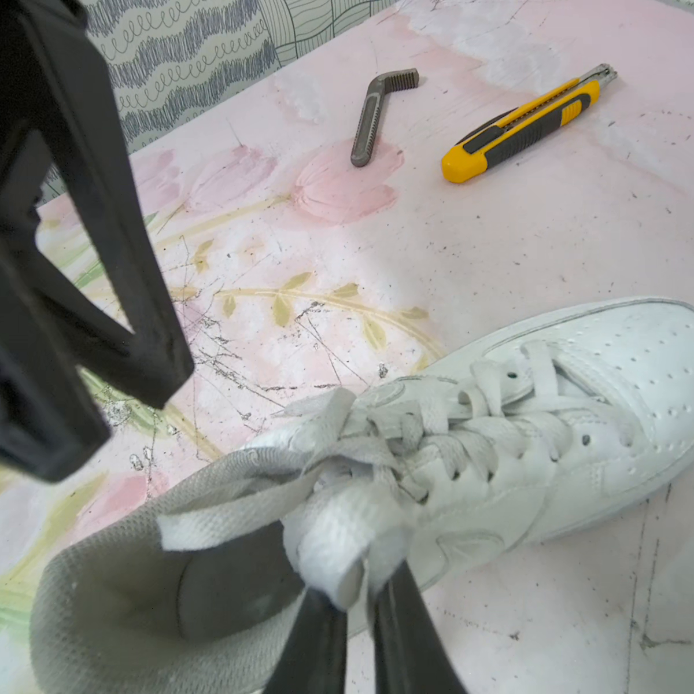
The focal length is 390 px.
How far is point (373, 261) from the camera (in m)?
0.300
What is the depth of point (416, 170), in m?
0.337
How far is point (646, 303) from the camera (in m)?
0.181
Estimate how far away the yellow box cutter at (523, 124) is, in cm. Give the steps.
Real size: about 15.9 cm
Endpoints: (442, 171), (615, 72)
Apparent size = sqrt((615 - 442)^2 + (171 - 72)^2) = 199 px
Distance = focal length * real size / apparent size = 390 * 15.9 / 199 = 31.2 cm
